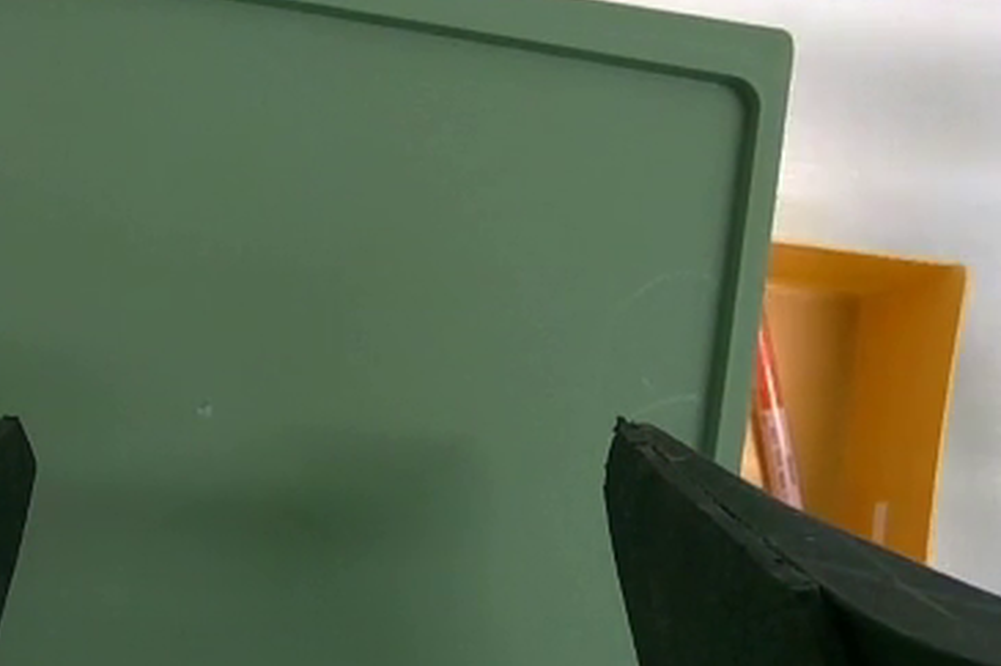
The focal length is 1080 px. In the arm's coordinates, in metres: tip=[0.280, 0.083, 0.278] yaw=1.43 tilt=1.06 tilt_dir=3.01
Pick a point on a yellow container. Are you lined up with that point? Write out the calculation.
Yellow container: pixel (867, 324)
Where the gripper would land if it went straight down: (322, 461)
Offset right in the image ≈ 0.203 m
Offset up in the image ≈ 0.060 m
Image right, in the arm's axes = (cos(yaw), sin(yaw)) = (cos(1.43), sin(1.43)) = (0.140, 0.990)
Image up, in the arm's axes = (-sin(yaw), cos(yaw)) = (-0.990, 0.140)
Move = offset right * image right + offset up * image up = 0.203 * (0.140, 0.990) + 0.060 * (-0.990, 0.140) = (-0.031, 0.209) m
Goal = tip + move = (0.280, 0.083) + (-0.031, 0.209) = (0.249, 0.292) m
Distance to move = sqrt((-0.031)^2 + 0.209^2) = 0.211 m
Lined up (within 0.02 m)? 0.211 >= 0.02, so no
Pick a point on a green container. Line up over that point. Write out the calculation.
Green container: pixel (319, 253)
Where the gripper would land if it went straight down: (322, 461)
Offset right in the image ≈ -0.001 m
Offset up in the image ≈ 0.039 m
Image right, in the arm's axes = (cos(yaw), sin(yaw)) = (cos(1.43), sin(1.43)) = (0.140, 0.990)
Image up, in the arm's axes = (-sin(yaw), cos(yaw)) = (-0.990, 0.140)
Move = offset right * image right + offset up * image up = -0.001 * (0.140, 0.990) + 0.039 * (-0.990, 0.140) = (-0.039, 0.004) m
Goal = tip + move = (0.280, 0.083) + (-0.039, 0.004) = (0.241, 0.087) m
Distance to move = sqrt((-0.039)^2 + 0.004^2) = 0.039 m
Already lined up (within 0.02 m)? 0.039 >= 0.02, so no
